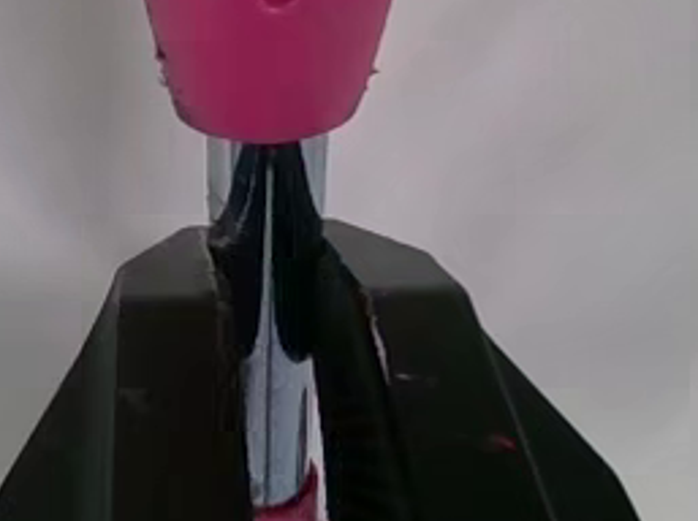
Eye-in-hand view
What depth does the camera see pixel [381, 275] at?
8.1cm
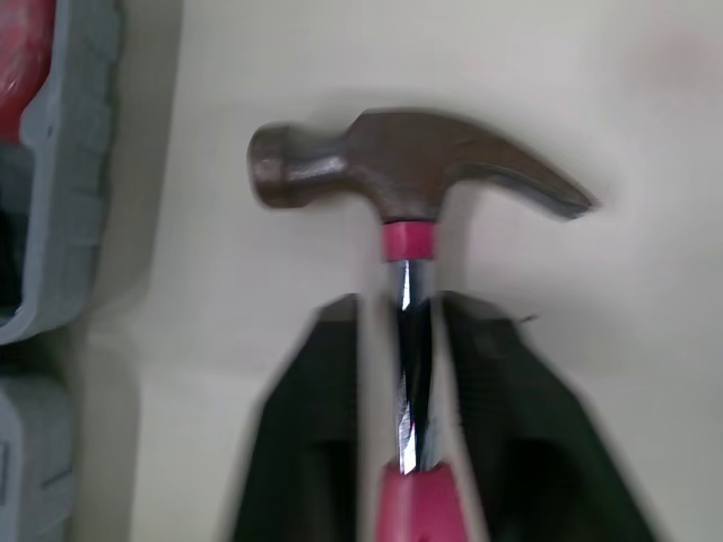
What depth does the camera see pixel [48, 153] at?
10.9cm
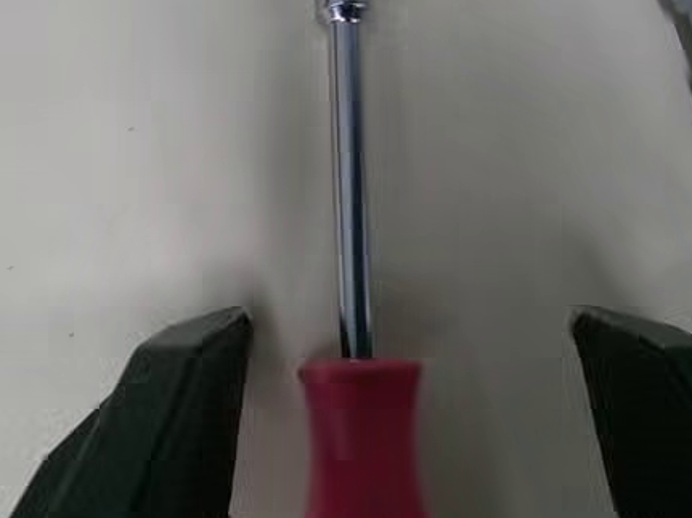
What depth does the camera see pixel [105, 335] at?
9.7cm
